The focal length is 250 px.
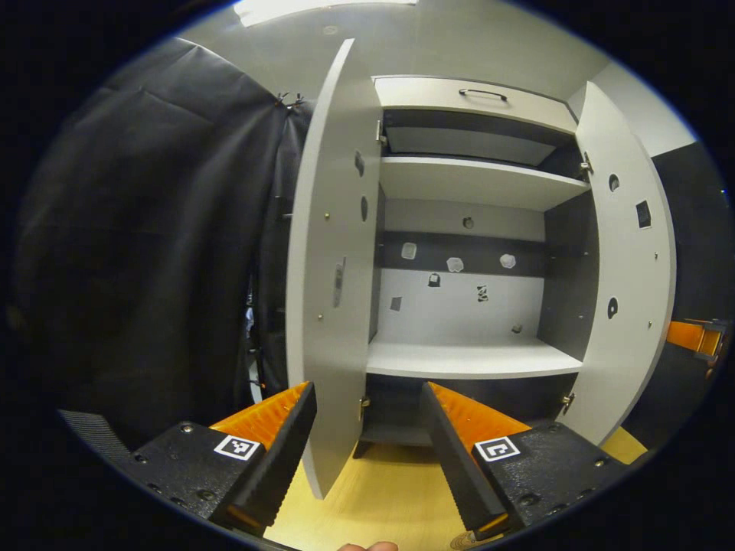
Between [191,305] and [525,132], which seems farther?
[191,305]

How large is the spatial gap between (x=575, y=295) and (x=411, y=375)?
0.412 m

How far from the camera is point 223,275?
602 millimetres

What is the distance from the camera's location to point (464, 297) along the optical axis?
62.8 cm

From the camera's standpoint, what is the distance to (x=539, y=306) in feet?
1.892

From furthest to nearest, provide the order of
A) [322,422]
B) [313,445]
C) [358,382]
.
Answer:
[358,382]
[322,422]
[313,445]

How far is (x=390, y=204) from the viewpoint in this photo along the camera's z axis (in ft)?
2.185

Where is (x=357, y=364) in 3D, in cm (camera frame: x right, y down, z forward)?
(-1.6, 14.8, 33.7)

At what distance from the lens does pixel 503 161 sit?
581 mm

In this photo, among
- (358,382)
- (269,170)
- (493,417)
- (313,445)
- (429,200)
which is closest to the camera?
(493,417)

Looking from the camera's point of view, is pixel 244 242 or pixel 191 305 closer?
pixel 191 305

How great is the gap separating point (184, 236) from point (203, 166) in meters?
0.221

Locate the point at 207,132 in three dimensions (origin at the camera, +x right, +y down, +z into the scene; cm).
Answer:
(-44.5, -45.1, 45.8)

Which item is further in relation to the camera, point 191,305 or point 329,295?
point 191,305

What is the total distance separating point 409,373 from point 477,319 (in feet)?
1.105

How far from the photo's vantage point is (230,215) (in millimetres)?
614

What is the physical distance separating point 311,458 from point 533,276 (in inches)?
27.32

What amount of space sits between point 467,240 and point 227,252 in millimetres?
671

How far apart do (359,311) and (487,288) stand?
0.442 metres

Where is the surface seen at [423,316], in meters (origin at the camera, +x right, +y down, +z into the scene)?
(0.155, 0.128, 0.655)

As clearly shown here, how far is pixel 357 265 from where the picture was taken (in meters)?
0.310

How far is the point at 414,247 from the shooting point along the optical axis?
2.152ft

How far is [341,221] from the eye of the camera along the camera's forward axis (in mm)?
238
